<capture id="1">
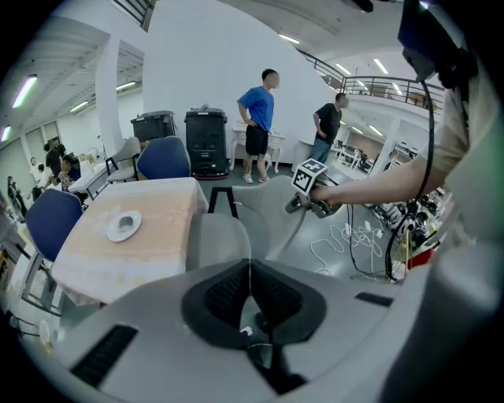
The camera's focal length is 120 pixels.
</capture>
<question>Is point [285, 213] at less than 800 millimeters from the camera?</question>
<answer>yes</answer>
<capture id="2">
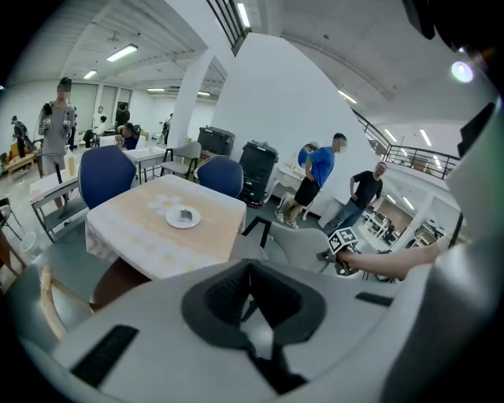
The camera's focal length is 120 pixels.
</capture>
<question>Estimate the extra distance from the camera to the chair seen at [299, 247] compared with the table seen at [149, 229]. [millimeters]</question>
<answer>about 250 millimeters</answer>
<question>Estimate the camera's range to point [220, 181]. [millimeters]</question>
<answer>about 1038 millimeters</answer>
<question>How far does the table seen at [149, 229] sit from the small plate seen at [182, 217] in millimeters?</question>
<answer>about 141 millimeters</answer>
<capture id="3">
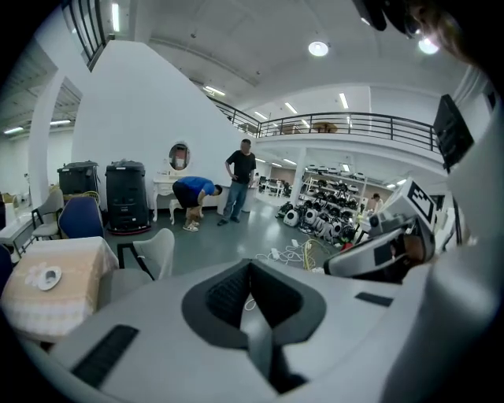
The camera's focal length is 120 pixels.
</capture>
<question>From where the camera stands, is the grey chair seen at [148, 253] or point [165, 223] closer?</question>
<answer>the grey chair seen at [148, 253]</answer>
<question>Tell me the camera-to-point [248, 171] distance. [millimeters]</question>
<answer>about 2349 millimeters</answer>
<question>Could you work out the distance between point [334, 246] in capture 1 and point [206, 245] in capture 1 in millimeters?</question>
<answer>about 1358 millimeters</answer>
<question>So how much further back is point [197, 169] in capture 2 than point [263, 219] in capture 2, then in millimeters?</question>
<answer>about 236 millimeters</answer>
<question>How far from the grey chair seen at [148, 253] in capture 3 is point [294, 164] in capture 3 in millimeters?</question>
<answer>about 6773 millimeters</answer>
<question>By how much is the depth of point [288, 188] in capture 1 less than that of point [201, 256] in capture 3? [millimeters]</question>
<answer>916 millimeters</answer>
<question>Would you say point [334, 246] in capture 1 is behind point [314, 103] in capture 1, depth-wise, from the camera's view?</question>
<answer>no</answer>
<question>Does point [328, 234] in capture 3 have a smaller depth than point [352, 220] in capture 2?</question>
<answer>no</answer>
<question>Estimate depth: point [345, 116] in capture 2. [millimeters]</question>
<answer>about 1789 millimeters</answer>
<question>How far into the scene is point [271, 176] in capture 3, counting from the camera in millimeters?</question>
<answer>about 7232 millimeters</answer>
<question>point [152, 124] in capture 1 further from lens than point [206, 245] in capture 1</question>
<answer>yes</answer>
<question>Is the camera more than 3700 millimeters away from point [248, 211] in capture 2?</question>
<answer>no</answer>
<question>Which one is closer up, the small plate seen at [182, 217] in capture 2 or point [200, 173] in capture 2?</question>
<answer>the small plate seen at [182, 217] in capture 2</answer>
